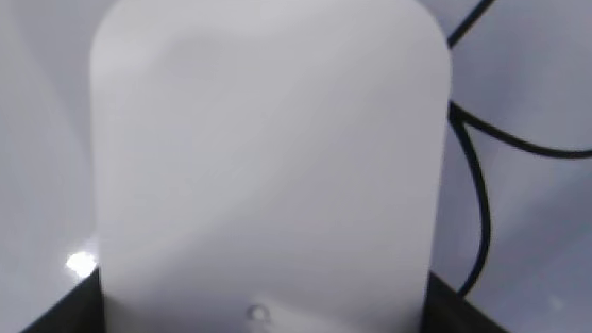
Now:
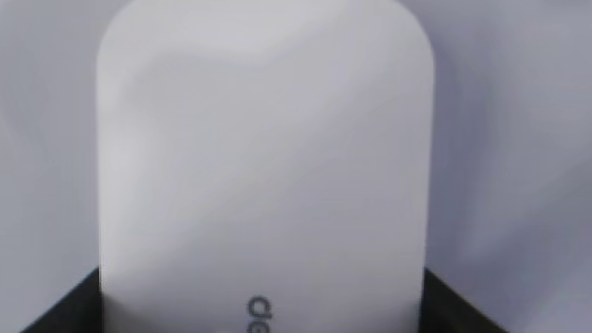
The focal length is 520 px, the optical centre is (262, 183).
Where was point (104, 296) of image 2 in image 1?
on the gripper
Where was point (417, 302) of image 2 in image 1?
on the gripper
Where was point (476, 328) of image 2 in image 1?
on the gripper
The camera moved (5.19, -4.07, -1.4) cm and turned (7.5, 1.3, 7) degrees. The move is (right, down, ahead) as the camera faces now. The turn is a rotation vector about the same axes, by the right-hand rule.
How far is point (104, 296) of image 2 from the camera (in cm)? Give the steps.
In image 1: it moves with the camera, so can't triangulate
Depth by eye ≈ 9.8 cm
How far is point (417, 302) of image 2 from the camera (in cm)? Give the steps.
In image 1: it moves with the camera, so can't triangulate
Depth by eye ≈ 9.8 cm
